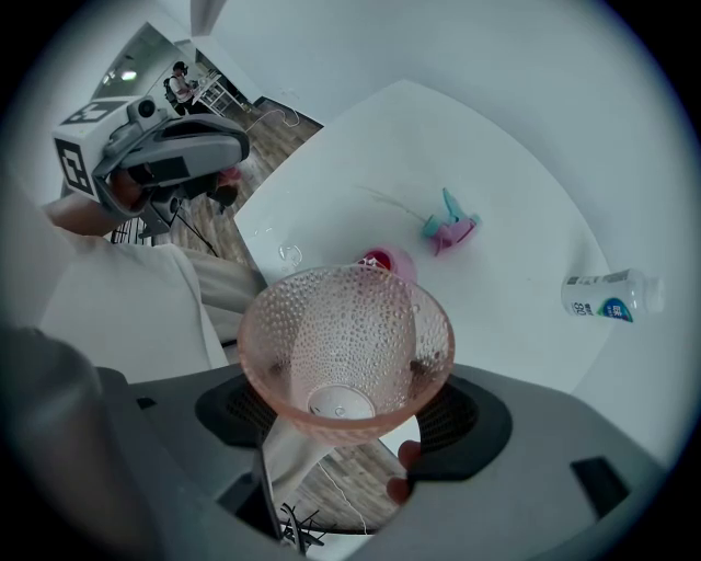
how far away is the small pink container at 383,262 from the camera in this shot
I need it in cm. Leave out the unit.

11.9

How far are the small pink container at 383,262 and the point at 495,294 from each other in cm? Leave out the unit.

22.4

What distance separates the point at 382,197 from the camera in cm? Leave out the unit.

27.0

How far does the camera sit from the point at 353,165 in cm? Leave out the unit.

29.0

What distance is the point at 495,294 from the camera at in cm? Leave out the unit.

20.9

